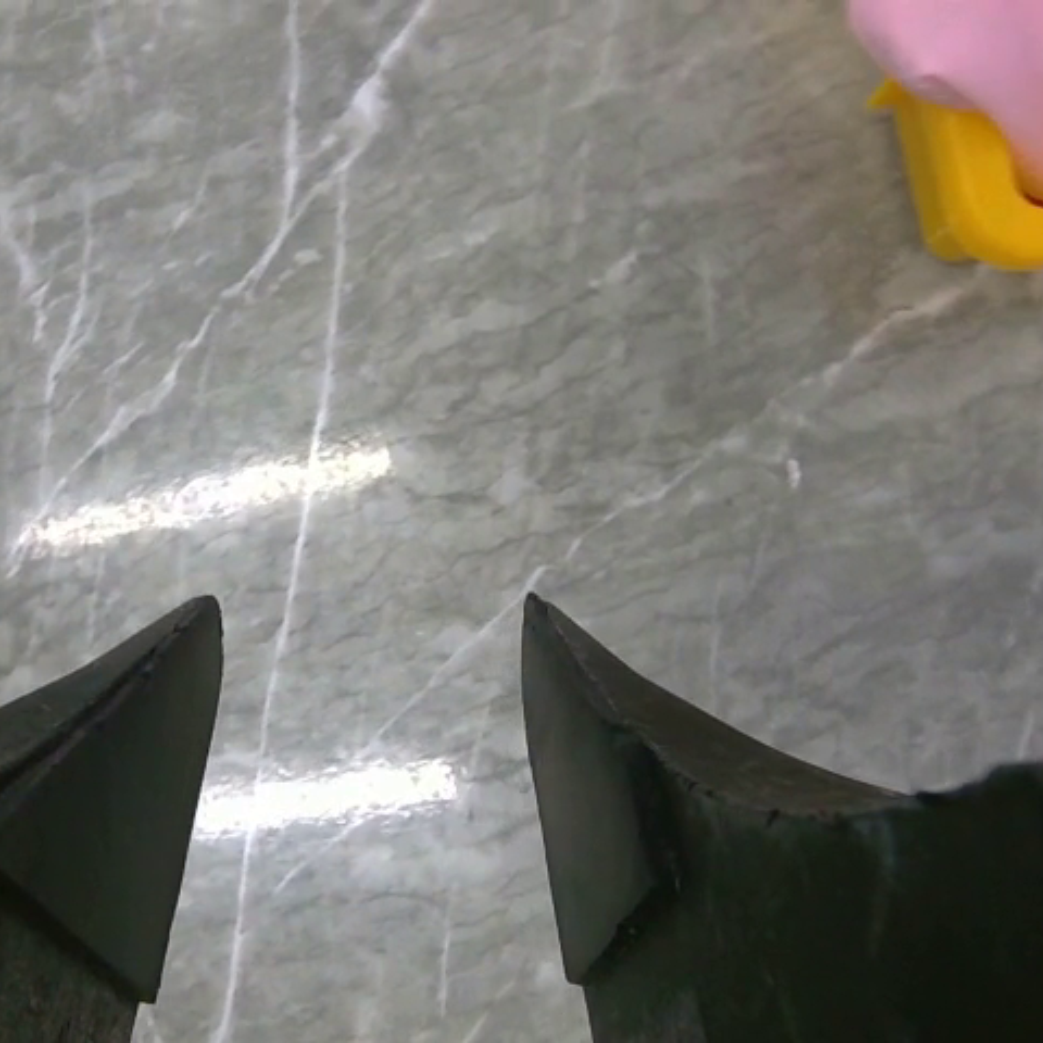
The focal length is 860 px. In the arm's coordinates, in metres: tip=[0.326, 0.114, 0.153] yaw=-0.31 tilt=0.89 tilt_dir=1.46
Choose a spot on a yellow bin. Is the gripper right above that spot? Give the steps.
Yellow bin: pixel (976, 216)
Going straight down, the gripper lands at: (486, 570)
Error right in the image ≈ 0.125 m
Error up in the image ≈ 0.089 m
Image right, in the arm's axes = (cos(yaw), sin(yaw)) = (cos(-0.31), sin(-0.31)) = (0.952, -0.305)
Image up, in the arm's axes = (-sin(yaw), cos(yaw)) = (0.305, 0.952)
Move = error right × image right + error up × image up = 0.125 × (0.952, -0.305) + 0.089 × (0.305, 0.952) = (0.146, 0.047) m
Target = tip + move = (0.326, 0.114) + (0.146, 0.047) = (0.472, 0.161) m
Distance to move = √(0.146² + 0.047²) = 0.153 m
Lined up (within 0.02 m)? 0.153 ≥ 0.02, so no
